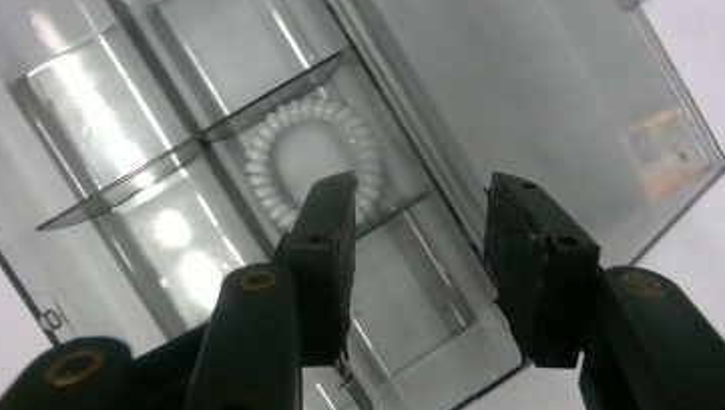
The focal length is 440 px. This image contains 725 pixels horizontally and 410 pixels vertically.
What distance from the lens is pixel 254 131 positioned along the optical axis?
0.558ft

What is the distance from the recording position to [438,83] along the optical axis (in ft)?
0.58

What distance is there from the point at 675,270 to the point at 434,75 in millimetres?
136

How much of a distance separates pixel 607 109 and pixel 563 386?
12.1 cm

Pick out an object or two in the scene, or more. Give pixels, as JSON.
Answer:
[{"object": "white coiled hair tie", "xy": [308, 155]}]

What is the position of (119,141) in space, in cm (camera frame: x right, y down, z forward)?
(-9.4, -2.5, 17.0)

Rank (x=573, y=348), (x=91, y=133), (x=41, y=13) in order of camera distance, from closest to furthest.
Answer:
(x=573, y=348), (x=41, y=13), (x=91, y=133)

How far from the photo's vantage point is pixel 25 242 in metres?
0.14

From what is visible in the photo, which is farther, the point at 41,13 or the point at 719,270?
the point at 719,270

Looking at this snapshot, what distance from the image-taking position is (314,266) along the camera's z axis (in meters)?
0.08

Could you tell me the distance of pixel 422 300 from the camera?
0.18 meters

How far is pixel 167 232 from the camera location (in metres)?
0.17

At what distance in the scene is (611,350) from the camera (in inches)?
2.55

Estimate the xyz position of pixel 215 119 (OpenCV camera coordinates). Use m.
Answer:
(-0.057, -0.034, 0.172)

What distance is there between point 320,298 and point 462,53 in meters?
0.14

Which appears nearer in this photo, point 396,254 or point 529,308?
point 529,308

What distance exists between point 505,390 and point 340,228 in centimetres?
14.1

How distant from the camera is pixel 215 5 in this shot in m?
0.17
